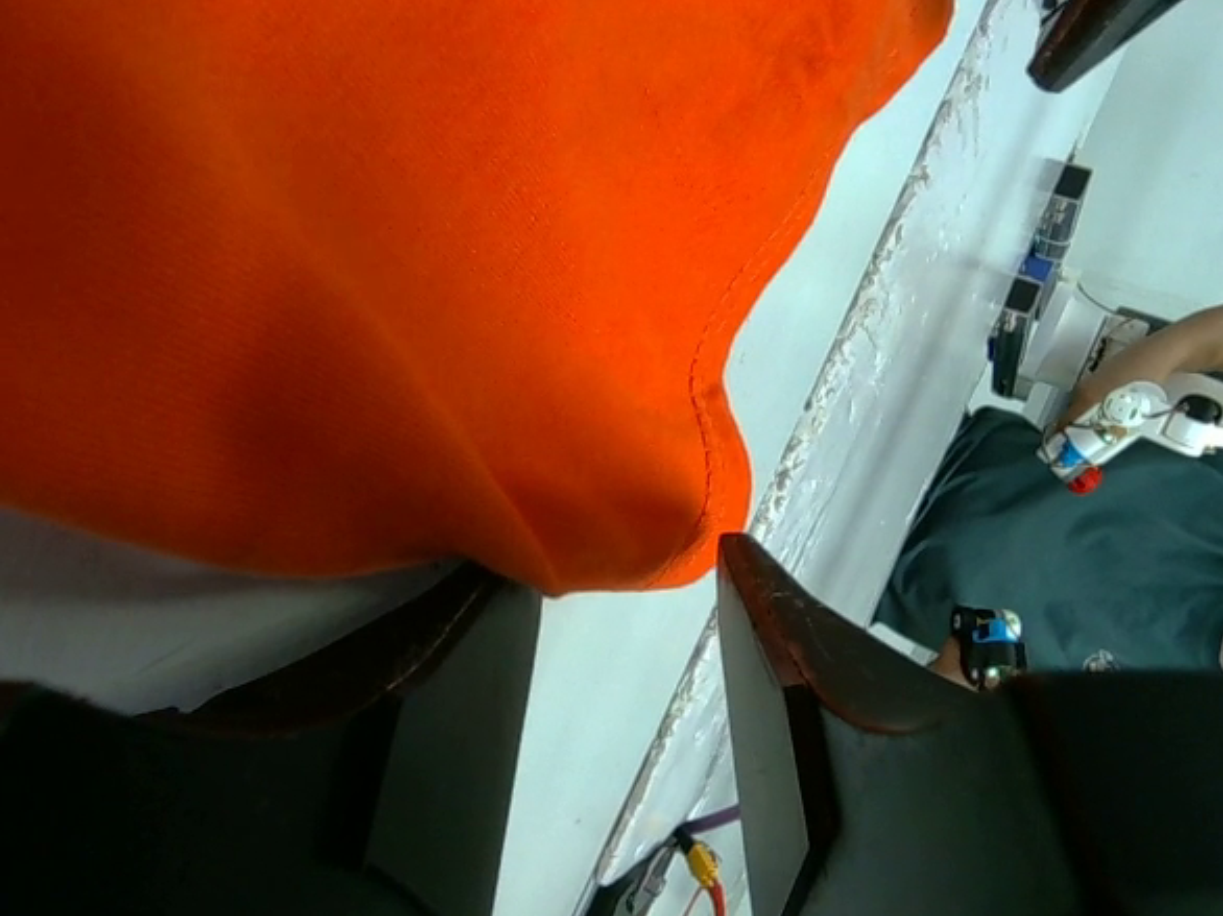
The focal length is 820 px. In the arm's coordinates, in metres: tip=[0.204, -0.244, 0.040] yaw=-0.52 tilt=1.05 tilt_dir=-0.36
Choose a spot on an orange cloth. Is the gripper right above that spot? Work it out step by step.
Orange cloth: at (397, 234)
Spot straight below the gripper: (629, 548)
Offset right in the image: about -0.025 m
Offset up in the image: about 0.071 m
Image right, in the arm's axes = (cos(yaw), sin(yaw)) = (cos(-0.52), sin(-0.52)) = (0.868, -0.497)
Image up, in the arm's axes = (-sin(yaw), cos(yaw)) = (0.497, 0.868)
Move = offset right * image right + offset up * image up = -0.025 * (0.868, -0.497) + 0.071 * (0.497, 0.868) = (0.014, 0.074) m
New position = tip + move = (0.204, -0.244) + (0.014, 0.074) = (0.218, -0.170) m
Distance to move = sqrt(0.014^2 + 0.074^2) = 0.075 m
Lined up (within 0.02 m)? 0.075 >= 0.02, so no
